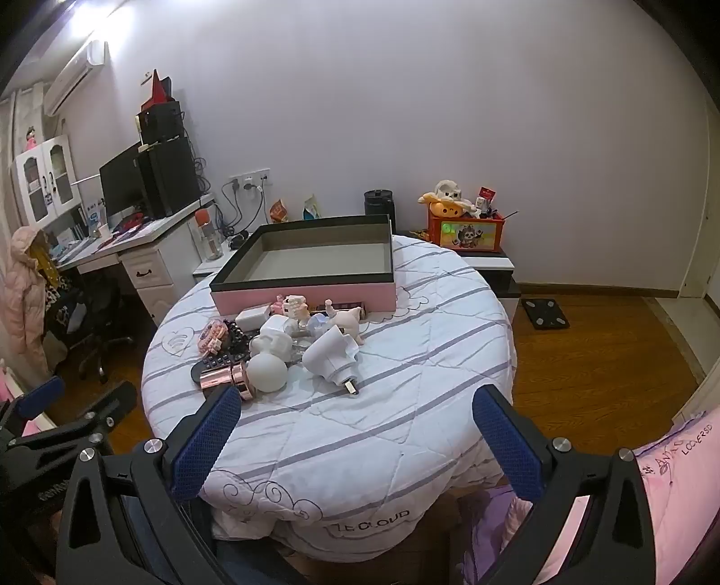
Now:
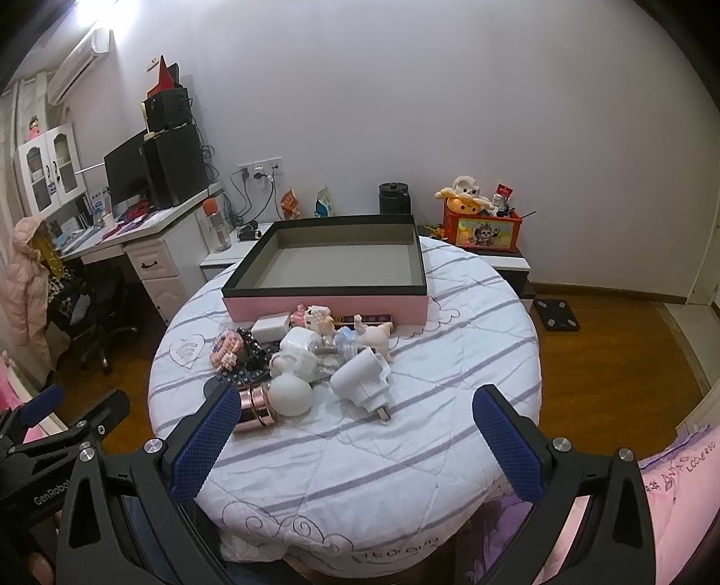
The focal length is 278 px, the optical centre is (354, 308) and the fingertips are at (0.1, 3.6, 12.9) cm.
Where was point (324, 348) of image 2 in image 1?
[299, 331]
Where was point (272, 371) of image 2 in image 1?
[251, 352]
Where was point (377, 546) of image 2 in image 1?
[345, 514]
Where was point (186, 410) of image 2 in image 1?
[175, 393]
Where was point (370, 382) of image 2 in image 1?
[337, 356]
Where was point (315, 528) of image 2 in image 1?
[285, 493]
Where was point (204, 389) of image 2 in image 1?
[192, 373]
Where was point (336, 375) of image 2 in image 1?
[306, 351]
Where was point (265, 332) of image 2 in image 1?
[247, 320]
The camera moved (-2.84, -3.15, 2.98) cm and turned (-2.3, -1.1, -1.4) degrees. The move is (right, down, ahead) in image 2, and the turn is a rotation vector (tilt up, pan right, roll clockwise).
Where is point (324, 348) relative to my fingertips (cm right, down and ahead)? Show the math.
In image 1: (299, 331)
Lens distortion: small
Without the rotation = (299, 331) rotated by (2.3, 1.1, 1.4) degrees = (304, 318)
Shift in y = 318 - 348 = -30 px
Pixels from centre = 318 - 308 = 10 px
Depth = (focal length · move down - pixels from centre · move ahead) / shift = (278 · (-3.15) - 10 · 2.98) / (-30) = (-875.7 - 29.8) / (-30) = -905.5 / (-30) = 30.2 cm
Right of the camera ≈ -3.4 cm
Down from the camera ≈ 4.4 cm
Offset = (right, down, depth) - fingertips = (-3.4, 4.4, 30.2) - (0.1, 3.6, 12.9) = (-3.5, 0.8, 17.3) cm
Between the fingers? no
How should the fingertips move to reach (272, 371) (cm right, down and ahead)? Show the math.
In image 1: (251, 352)
Lens distortion: small
Without the rotation = (251, 352) rotated by (2.3, 1.1, 1.4) degrees = (257, 338)
Shift in y = 338 - 371 = -33 px
Pixels from centre = 338 - 308 = 30 px
Depth = (focal length · move down - pixels from centre · move ahead) / shift = (278 · (-3.15) - 30 · 2.98) / (-33) = (-875.7 - 89.4) / (-33) = -965.1 / (-33) = 29.2 cm
Right of the camera ≈ -9.1 cm
Down from the camera ≈ 6.9 cm
Offset = (right, down, depth) - fingertips = (-9.1, 6.9, 29.2) - (0.1, 3.6, 12.9) = (-9.2, 3.3, 16.3) cm
Between the fingers? no
